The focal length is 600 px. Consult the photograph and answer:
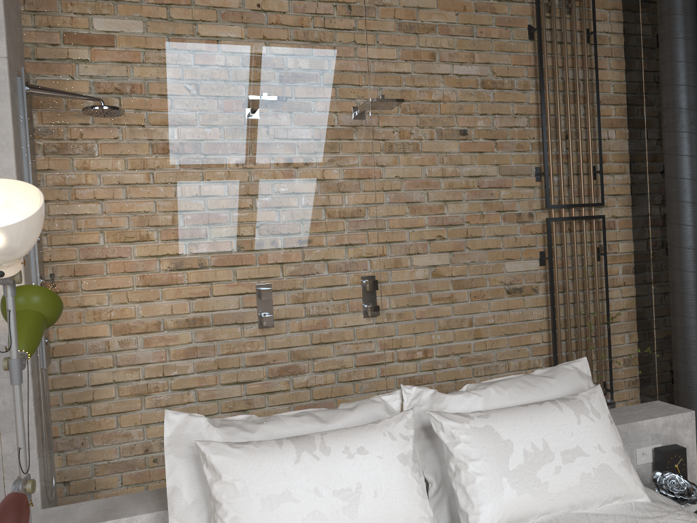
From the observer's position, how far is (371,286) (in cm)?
246

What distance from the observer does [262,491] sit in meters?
1.74

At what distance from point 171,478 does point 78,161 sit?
1122mm

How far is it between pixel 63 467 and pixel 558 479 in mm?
1691

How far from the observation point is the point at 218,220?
226 centimetres

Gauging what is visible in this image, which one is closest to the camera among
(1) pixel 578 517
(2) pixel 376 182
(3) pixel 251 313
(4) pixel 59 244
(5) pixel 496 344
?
(1) pixel 578 517

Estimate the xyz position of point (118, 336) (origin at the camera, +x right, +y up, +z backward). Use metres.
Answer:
(-0.82, -0.27, -2.16)

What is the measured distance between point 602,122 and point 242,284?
183cm

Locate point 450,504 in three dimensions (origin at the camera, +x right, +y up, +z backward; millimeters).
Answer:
(350, -836, -2075)

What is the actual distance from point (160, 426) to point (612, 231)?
85.1 inches

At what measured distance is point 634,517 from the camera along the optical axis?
197 centimetres

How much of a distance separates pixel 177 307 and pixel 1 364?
0.60 meters

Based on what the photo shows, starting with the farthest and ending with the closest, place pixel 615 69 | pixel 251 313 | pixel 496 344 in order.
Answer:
pixel 615 69
pixel 496 344
pixel 251 313

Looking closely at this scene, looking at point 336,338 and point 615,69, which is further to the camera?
point 615,69

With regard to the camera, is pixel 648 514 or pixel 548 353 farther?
pixel 548 353

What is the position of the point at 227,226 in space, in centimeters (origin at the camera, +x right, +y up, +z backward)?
(-46, 13, -228)

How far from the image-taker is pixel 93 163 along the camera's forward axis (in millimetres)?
2125

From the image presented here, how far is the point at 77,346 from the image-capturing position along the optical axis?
2115mm

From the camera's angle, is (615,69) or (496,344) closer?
(496,344)

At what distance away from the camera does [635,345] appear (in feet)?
9.48

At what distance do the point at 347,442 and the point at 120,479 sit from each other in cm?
89

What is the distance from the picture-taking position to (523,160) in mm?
2683

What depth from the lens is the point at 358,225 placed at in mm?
2440
